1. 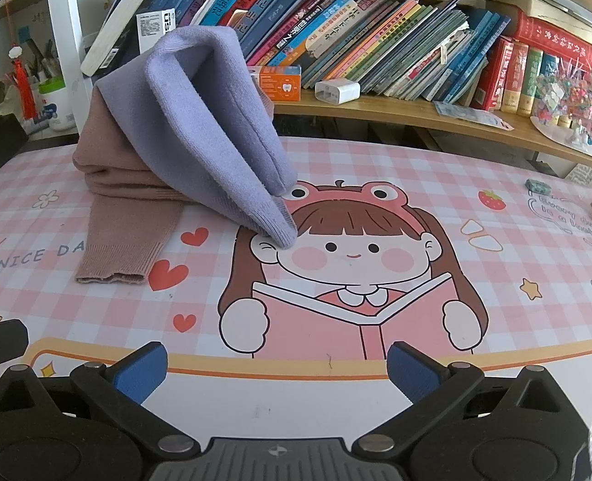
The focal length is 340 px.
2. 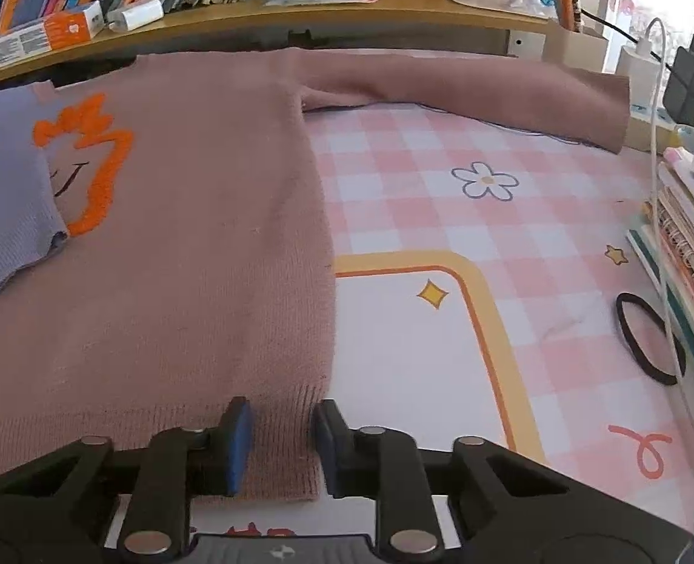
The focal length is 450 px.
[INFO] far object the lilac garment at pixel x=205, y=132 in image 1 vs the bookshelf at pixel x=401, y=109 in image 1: bookshelf
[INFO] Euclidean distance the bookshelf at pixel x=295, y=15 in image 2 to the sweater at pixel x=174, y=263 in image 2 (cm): 36.3
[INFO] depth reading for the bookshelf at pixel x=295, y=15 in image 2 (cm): 42.2
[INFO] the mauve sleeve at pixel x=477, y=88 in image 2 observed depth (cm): 32.1
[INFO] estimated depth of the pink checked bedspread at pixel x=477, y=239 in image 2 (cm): 23.9
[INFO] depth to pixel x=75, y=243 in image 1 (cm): 28.2
